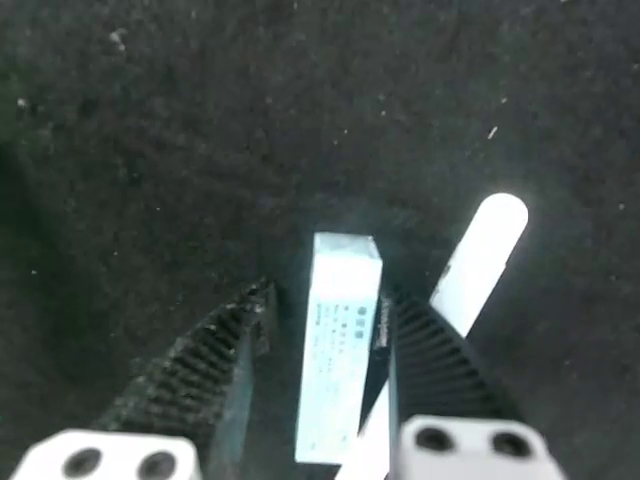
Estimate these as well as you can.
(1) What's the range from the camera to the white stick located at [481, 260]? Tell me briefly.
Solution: Close to 116mm.
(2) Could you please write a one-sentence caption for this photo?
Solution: A gripper's two ridged jaws sit on either side of a small pale box on a dark surface, with a white stick nearby.
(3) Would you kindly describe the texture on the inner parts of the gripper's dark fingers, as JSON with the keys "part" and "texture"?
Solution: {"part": "gripper fingers", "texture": "ridged"}
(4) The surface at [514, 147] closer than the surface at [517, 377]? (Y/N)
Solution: Y
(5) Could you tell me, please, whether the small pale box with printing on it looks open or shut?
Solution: It looks shut.
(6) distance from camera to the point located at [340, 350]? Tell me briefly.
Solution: The point located at [340, 350] sits about 108mm away.
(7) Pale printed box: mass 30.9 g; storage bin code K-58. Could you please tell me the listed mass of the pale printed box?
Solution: 30.9 g
